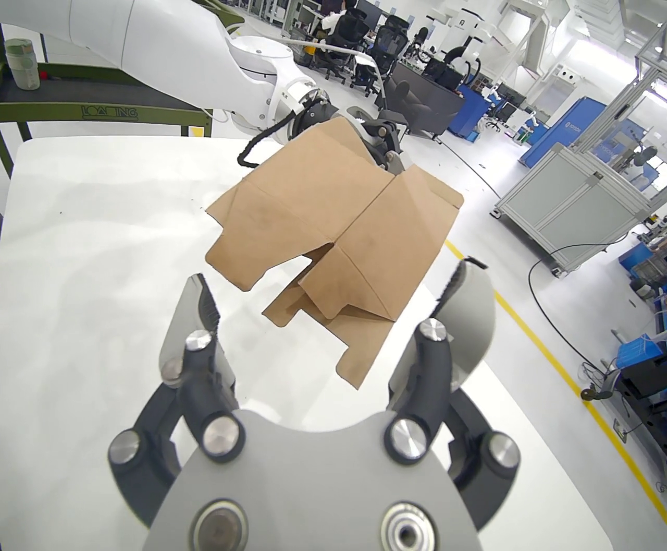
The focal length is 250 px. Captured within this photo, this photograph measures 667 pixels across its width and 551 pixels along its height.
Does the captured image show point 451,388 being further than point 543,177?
No

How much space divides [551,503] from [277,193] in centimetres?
54.7

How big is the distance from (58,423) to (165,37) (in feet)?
1.23

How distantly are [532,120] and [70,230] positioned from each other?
281.81 inches

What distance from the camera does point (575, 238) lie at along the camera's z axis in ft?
7.20

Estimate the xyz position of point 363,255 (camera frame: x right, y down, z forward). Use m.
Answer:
(0.029, -0.009, 0.172)

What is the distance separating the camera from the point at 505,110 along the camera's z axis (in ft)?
16.09

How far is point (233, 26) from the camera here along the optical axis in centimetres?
74.0

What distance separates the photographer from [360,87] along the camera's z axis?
4226 mm

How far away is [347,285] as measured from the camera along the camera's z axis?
0.544 ft

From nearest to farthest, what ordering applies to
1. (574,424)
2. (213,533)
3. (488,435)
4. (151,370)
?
1. (213,533)
2. (488,435)
3. (151,370)
4. (574,424)

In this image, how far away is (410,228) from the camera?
194mm

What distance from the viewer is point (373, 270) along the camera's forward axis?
0.570 ft

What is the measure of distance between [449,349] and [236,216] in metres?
0.14

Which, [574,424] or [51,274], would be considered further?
[574,424]

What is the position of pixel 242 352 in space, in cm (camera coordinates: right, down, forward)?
(-9.6, 10.4, 30.7)

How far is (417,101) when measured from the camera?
3245 mm

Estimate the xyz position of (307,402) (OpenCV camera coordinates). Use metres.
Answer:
(-0.015, 0.161, 0.297)

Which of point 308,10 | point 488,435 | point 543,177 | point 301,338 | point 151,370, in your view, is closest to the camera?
point 488,435

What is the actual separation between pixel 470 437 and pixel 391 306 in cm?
10.6

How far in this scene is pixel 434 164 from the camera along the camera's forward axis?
3.04 meters

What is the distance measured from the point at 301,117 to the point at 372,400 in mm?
354
